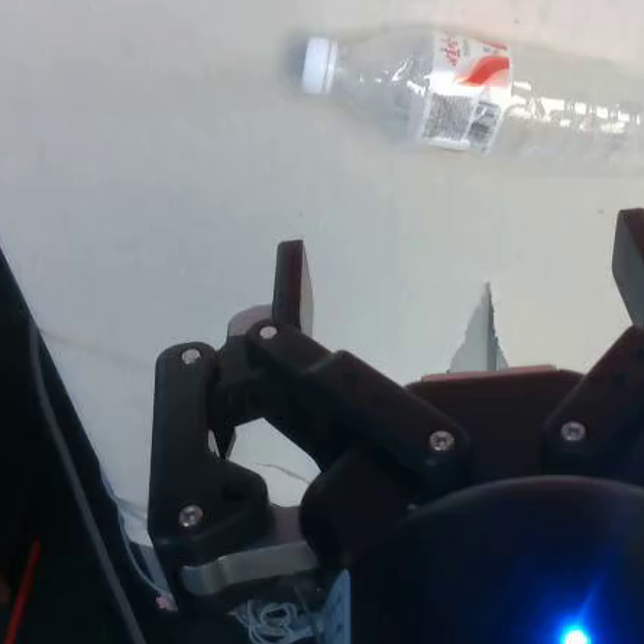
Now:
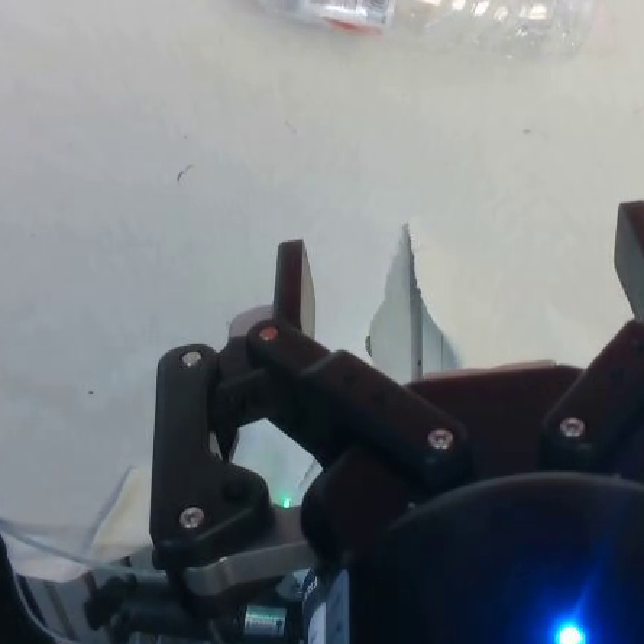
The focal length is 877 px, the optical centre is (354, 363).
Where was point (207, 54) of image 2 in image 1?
[324, 154]
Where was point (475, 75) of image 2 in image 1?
[556, 172]
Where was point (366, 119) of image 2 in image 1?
[458, 204]
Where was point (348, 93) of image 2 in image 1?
[443, 184]
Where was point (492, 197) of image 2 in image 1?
[565, 265]
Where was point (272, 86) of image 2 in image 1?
[378, 178]
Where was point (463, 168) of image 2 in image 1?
[541, 242]
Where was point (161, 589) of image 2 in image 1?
hidden
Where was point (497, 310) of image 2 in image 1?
[563, 352]
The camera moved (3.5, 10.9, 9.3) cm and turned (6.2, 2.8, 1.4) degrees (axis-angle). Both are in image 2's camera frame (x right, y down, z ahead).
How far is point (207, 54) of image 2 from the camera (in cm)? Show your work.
Same point in image 1: (324, 154)
Lens distortion: small
With the camera's turn undone = (324, 154) rotated by (-6.2, -2.8, -1.4) degrees = (278, 253)
Shift in y = 253 − 54 = 199 px
Pixels from centre = 253 − 363 = -110 px
Depth = (focal length × move down − pixels from centre × move ahead) / shift = (877 × 10.9 − (-110) × 9.3) / 199 = (9559.3 − (-1023)) / 199 = 10582.3 / 199 = 53.2 cm
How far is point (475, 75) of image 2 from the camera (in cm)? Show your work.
Same point in image 1: (556, 172)
Lens distortion: small
With the camera's turn undone = (556, 172) rotated by (-6.2, -2.8, -1.4) degrees = (505, 267)
Shift in y = 267 − 75 = 192 px
Pixels from centre = 267 − 363 = -96 px
Depth = (focal length × move down − pixels from centre × move ahead) / shift = (877 × 10.9 − (-96) × 9.3) / 192 = (9559.3 − (-892.8)) / 192 = 10452.1 / 192 = 54.4 cm
